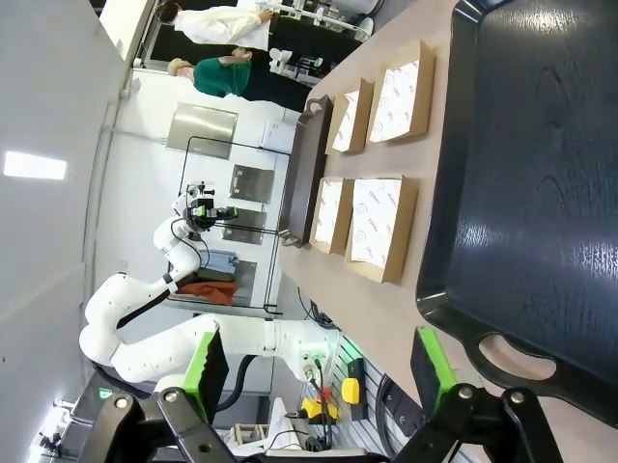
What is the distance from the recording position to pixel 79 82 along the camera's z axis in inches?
92.54

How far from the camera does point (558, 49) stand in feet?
0.735

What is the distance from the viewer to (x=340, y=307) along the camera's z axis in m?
0.612

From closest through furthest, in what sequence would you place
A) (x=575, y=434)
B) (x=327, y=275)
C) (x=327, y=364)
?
1. (x=575, y=434)
2. (x=327, y=275)
3. (x=327, y=364)

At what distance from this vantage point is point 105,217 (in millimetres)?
3585

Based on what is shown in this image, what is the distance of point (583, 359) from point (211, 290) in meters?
4.131

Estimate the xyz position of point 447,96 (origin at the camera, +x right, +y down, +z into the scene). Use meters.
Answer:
(0.148, -0.158, 0.347)

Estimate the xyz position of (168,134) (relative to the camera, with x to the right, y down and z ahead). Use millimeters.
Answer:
(-1681, -1216, 3706)

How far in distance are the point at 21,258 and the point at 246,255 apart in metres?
2.592

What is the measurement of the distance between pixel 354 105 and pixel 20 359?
116.08 inches

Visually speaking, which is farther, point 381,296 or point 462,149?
point 381,296

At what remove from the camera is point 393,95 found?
0.489m

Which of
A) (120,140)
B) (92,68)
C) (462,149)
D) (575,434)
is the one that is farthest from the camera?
(120,140)

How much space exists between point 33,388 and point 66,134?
220.4 cm

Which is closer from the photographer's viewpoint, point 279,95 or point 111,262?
point 279,95

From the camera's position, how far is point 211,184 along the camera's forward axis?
3.949m

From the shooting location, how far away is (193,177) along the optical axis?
387.4 cm

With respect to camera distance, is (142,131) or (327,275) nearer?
(327,275)

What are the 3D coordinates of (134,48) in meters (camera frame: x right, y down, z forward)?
(-2.121, -2.263, 3.348)

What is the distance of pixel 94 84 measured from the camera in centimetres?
265.2

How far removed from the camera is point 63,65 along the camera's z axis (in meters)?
1.983

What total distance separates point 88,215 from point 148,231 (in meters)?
0.750

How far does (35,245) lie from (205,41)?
79.78 inches
